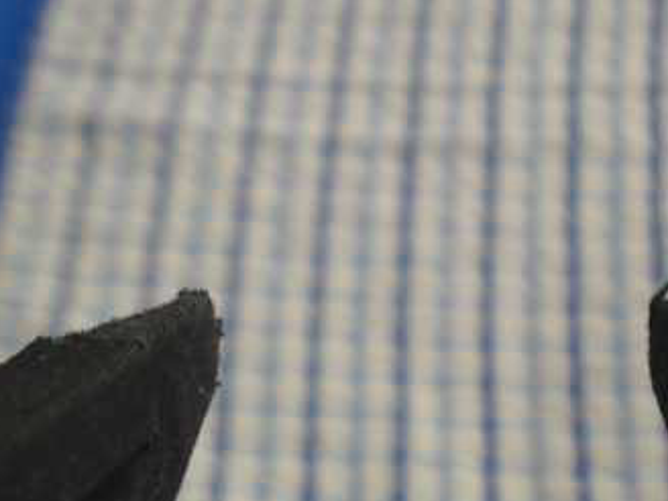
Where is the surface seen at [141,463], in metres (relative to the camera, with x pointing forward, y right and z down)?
(0.144, -0.021, 0.023)

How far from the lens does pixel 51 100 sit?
1.505 ft

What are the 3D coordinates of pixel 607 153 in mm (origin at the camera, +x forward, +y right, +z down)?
(431, 92, -33)

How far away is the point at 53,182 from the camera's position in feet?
1.444

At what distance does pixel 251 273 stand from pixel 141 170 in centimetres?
5.7

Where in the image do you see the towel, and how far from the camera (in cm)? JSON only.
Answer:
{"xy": [418, 102], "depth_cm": 44.7}

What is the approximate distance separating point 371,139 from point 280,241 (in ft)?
0.163

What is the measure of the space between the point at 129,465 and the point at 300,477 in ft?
0.788

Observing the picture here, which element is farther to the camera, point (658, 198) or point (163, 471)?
point (658, 198)

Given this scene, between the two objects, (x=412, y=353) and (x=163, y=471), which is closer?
(x=163, y=471)

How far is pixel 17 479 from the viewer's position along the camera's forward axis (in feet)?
0.354

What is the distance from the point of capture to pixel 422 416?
386mm

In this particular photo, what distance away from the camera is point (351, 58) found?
0.460 metres

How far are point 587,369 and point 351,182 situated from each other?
0.101m

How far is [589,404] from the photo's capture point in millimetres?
384

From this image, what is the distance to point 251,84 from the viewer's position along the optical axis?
45.7cm

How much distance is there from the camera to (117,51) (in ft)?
1.535
